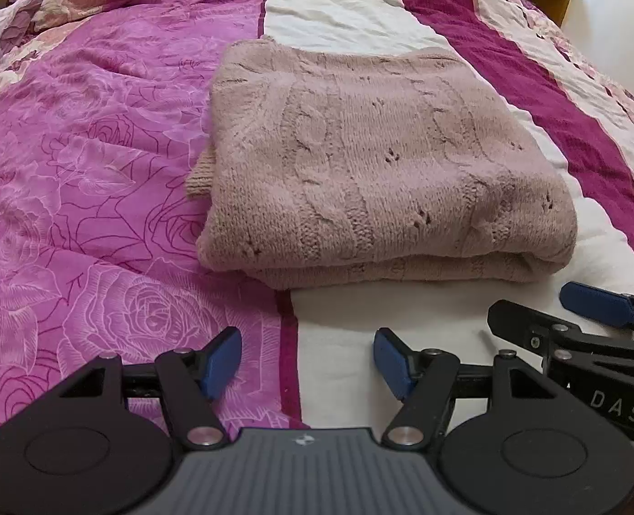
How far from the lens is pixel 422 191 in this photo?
0.149 meters

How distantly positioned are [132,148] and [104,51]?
0.258 meters

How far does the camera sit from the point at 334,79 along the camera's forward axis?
215mm

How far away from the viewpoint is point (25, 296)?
12.9 centimetres

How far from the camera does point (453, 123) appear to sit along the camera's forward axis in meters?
0.181

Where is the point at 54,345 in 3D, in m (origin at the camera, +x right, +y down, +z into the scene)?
(-0.119, 0.041, 0.117)

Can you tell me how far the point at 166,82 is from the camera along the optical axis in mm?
285

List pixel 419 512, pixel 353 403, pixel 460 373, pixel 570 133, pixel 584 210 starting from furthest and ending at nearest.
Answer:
pixel 570 133
pixel 584 210
pixel 353 403
pixel 460 373
pixel 419 512

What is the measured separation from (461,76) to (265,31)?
297mm

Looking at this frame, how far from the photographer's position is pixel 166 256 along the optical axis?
6.94 inches

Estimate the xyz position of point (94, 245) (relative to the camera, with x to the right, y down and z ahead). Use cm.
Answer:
(-13.0, -0.7, 16.8)

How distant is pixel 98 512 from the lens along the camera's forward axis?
0.033 meters

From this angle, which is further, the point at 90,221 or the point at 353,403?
the point at 90,221

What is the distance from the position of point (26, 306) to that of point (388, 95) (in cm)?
24.4

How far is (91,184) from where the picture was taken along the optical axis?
19.5 centimetres

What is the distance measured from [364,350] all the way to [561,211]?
0.130m

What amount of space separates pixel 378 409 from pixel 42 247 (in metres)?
0.207

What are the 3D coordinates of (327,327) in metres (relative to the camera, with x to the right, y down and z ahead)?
(0.005, 0.032, 0.156)

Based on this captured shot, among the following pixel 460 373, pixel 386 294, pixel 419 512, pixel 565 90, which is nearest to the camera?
pixel 419 512

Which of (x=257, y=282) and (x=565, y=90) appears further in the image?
(x=565, y=90)

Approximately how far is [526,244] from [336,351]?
11.1 centimetres

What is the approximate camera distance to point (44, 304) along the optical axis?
0.424 ft

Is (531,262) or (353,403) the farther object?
(531,262)
